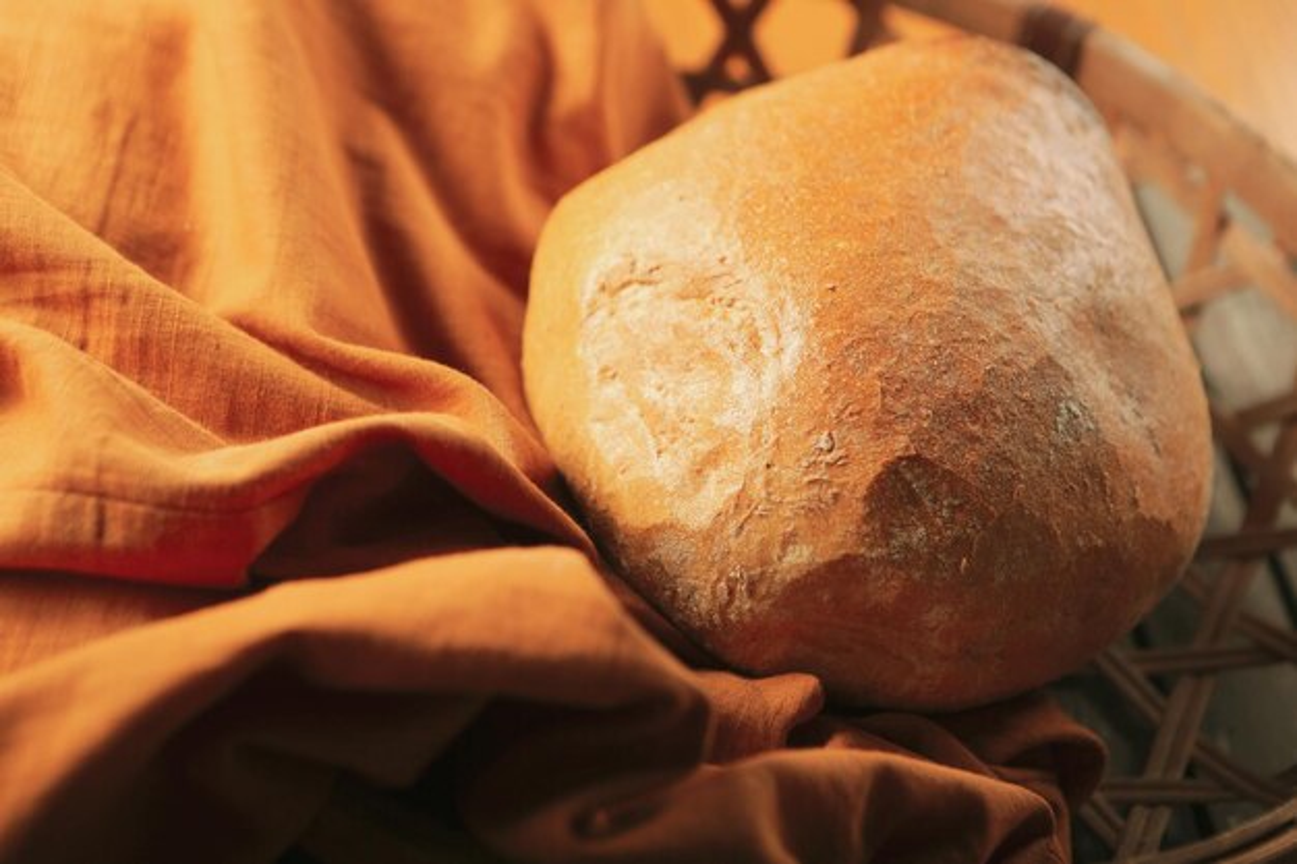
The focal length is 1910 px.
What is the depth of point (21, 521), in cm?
41.5
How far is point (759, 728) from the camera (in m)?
0.452
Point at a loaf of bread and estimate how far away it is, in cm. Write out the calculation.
Location: (879, 380)
Edge pixels: (581, 187), (1171, 579)
Span in pixels = sqrt((1171 - 581)^2 + (579 - 187)^2) = 708 px
True span: about 18.0 cm
Distance from the camera = focal length * true span / span in pixels = 1910 * 18.0 / 708 = 48.6 cm
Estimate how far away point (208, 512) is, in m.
0.421
